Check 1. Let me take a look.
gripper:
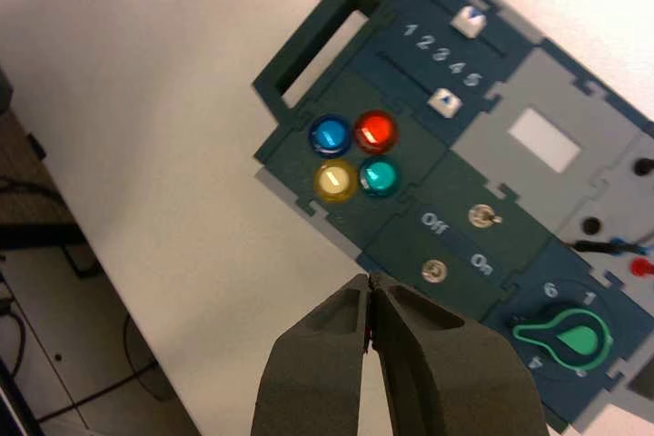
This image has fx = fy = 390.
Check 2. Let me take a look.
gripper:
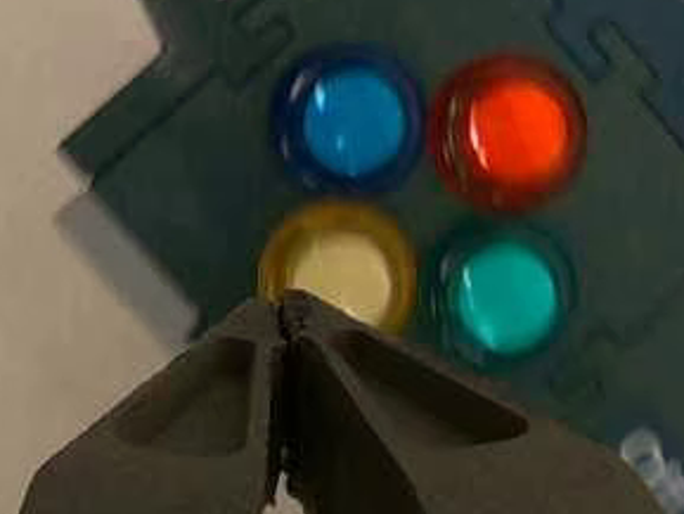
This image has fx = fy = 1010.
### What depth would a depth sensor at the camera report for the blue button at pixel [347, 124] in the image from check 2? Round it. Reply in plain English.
It's 20 centimeters away.

